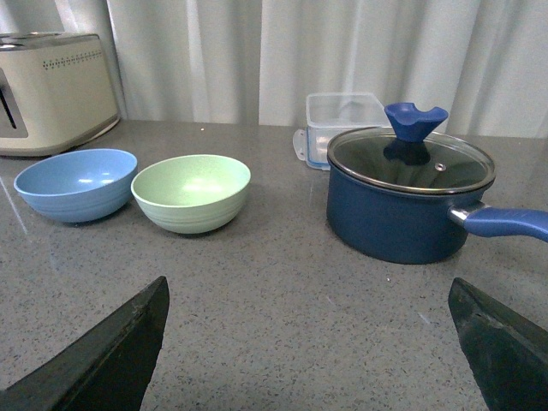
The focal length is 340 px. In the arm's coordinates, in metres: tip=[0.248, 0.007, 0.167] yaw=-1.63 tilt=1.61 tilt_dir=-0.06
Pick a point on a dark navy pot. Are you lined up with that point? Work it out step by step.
Dark navy pot: at (408, 199)
Spot straight below the gripper: below the image
Offset right in the image: about 0.109 m
Offset up in the image: about 0.194 m
Image right, in the arm's axes = (cos(yaw), sin(yaw)) = (cos(-1.63), sin(-1.63)) = (-0.059, -0.998)
Image up, in the arm's axes = (-sin(yaw), cos(yaw)) = (0.998, -0.059)
Move = offset right * image right + offset up * image up = 0.109 * (-0.059, -0.998) + 0.194 * (0.998, -0.059) = (0.187, -0.120) m
Goal = tip + move = (0.248, 0.007) + (0.187, -0.120) = (0.435, -0.113) m
Distance to move = sqrt(0.187^2 + (-0.120)^2) = 0.222 m
Lined up (within 0.02 m)? 0.222 >= 0.02, so no
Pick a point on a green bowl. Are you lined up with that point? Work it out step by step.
Green bowl: at (193, 193)
Spot straight below the gripper: below the image
Offset right in the image: about -0.117 m
Offset up in the image: about 0.324 m
Image right, in the arm's axes = (cos(yaw), sin(yaw)) = (cos(-1.63), sin(-1.63)) = (-0.059, -0.998)
Image up, in the arm's axes = (-sin(yaw), cos(yaw)) = (0.998, -0.059)
Move = offset right * image right + offset up * image up = -0.117 * (-0.059, -0.998) + 0.324 * (0.998, -0.059) = (0.330, 0.098) m
Goal = tip + move = (0.248, 0.007) + (0.330, 0.098) = (0.578, 0.105) m
Distance to move = sqrt(0.330^2 + 0.098^2) = 0.344 m
Lined up (within 0.02 m)? 0.344 >= 0.02, so no
